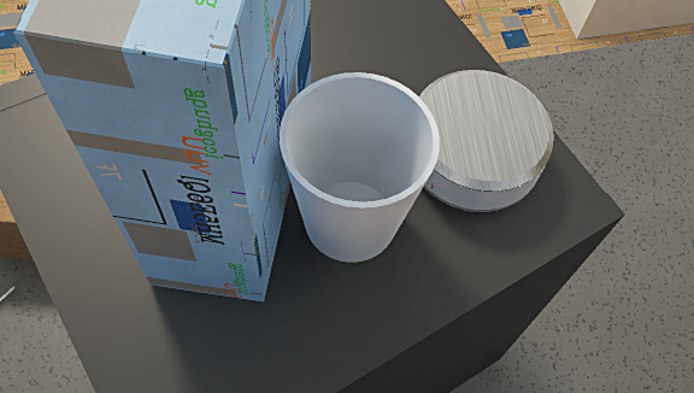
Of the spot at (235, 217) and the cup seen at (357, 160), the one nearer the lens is the spot at (235, 217).
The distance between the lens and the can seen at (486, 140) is 41cm.
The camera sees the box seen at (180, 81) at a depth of 22cm.
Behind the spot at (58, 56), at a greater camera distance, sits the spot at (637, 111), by 65cm.
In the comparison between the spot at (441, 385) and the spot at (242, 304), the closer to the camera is the spot at (242, 304).
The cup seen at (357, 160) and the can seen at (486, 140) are 8cm apart.
